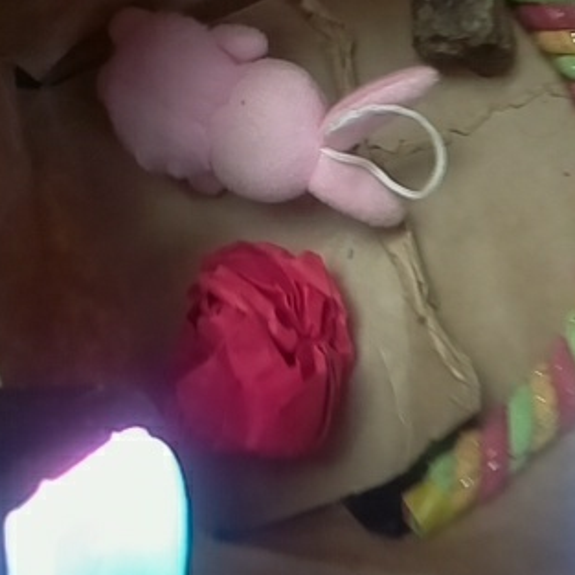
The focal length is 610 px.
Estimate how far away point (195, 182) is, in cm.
18.2
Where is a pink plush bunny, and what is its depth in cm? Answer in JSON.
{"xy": [237, 116], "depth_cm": 16.1}
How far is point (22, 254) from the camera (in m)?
0.164
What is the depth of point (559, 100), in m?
0.205
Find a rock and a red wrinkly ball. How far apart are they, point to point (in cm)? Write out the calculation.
Rock: pixel (460, 19), depth ~ 17.9 cm
Red wrinkly ball: pixel (259, 349), depth ~ 15.2 cm
Gap in the image plane ~ 10.7 cm
Depth gap = 17.9 - 15.2 = 2.7 cm
Distance = sqrt(gap in the image plane**2 + depth gap**2) = sqrt(10.7**2 + 2.7**2) = 11.0 cm
